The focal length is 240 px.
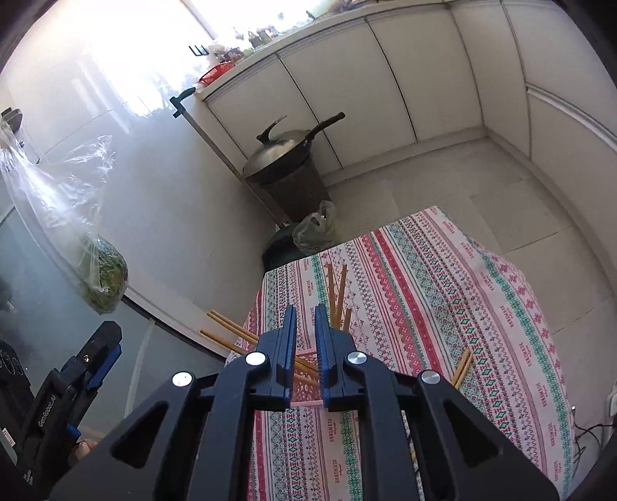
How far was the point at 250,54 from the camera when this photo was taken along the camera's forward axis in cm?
107.0

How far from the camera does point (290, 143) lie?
79.2cm

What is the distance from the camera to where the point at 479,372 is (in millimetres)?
232

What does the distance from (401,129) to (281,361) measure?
1.142 meters

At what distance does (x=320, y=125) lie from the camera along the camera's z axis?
0.686 metres

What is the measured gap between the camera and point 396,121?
0.901 meters

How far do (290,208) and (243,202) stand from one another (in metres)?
0.205

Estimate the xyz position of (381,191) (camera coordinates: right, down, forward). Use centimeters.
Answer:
(34.6, -28.5, 100.7)

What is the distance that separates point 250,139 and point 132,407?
3.627 feet

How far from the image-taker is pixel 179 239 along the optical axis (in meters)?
0.623

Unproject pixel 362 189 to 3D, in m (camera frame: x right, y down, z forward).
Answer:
(0.275, -0.311, 1.083)

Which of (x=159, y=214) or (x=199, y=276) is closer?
(x=159, y=214)

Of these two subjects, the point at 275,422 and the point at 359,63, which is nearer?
the point at 275,422

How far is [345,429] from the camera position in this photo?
0.910ft

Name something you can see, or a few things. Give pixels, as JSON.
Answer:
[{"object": "holder", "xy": [305, 380]}]

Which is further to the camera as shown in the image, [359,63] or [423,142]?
[423,142]

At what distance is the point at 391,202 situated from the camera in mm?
929

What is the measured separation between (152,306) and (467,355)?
0.541 m
